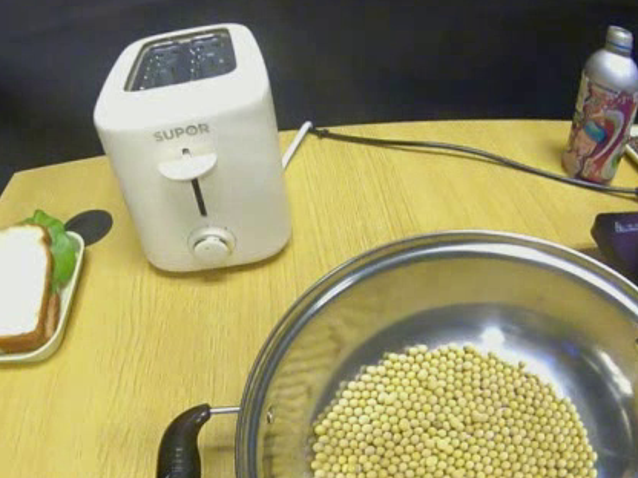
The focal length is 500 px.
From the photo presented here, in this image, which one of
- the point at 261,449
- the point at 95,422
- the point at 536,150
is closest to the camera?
the point at 261,449

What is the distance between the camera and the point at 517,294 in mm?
286

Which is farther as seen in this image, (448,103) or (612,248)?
(448,103)

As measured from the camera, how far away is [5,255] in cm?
33.8

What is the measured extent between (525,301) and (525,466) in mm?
112

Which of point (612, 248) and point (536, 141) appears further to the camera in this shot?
point (536, 141)

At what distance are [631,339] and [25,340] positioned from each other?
0.395m

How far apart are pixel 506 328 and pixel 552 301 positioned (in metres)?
0.036

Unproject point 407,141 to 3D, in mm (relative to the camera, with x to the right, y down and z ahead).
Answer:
(96, -118, 510)

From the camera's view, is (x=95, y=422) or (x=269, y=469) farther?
(x=95, y=422)

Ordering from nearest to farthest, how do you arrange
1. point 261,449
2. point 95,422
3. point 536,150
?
point 261,449, point 95,422, point 536,150

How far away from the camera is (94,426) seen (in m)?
0.263

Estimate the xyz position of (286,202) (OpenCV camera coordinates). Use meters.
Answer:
(-0.024, -0.030, 0.361)

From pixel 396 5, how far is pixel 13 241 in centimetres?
48.3

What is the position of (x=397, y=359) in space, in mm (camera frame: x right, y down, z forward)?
(50, 82, 291)

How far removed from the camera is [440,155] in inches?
19.62

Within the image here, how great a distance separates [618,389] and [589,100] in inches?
11.88

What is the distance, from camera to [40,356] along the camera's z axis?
0.965 ft

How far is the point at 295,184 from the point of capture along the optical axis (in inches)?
18.30

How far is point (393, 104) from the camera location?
592 millimetres

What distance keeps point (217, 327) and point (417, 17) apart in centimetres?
44.9

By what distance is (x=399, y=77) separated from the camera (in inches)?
22.27

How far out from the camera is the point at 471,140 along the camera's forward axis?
20.53 inches
